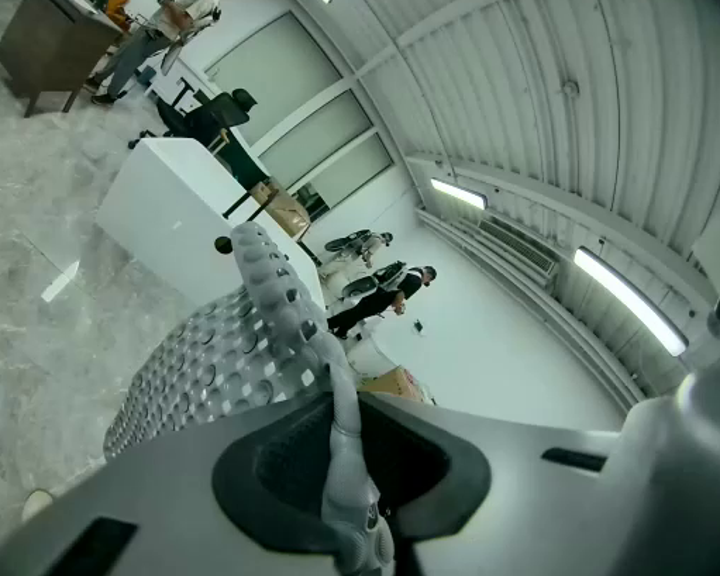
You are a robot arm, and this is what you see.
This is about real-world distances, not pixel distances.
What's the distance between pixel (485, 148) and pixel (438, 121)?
77.6 cm or so.

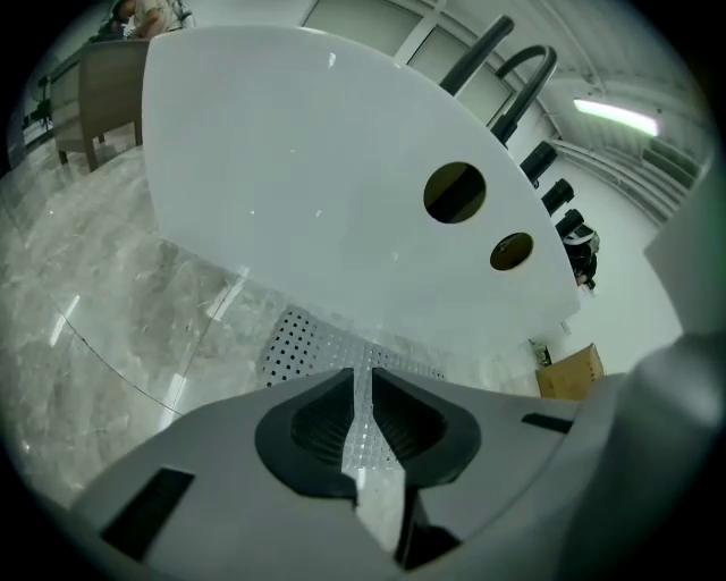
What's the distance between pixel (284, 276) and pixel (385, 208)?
30.3 cm or so.

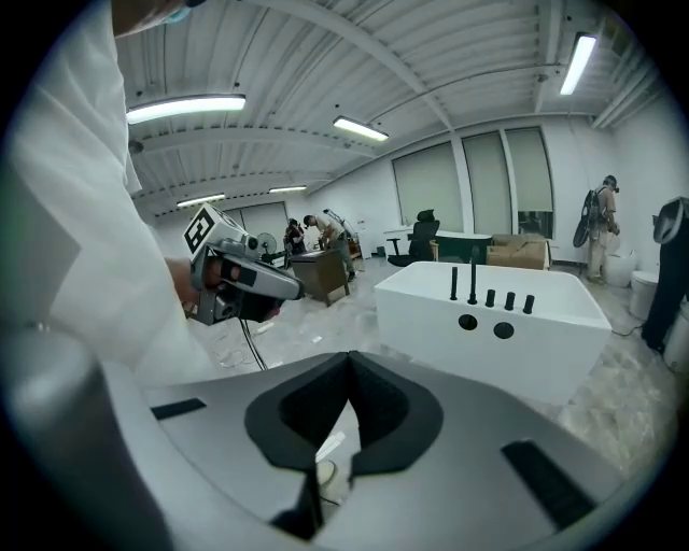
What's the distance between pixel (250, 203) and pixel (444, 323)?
584.5 cm or so.

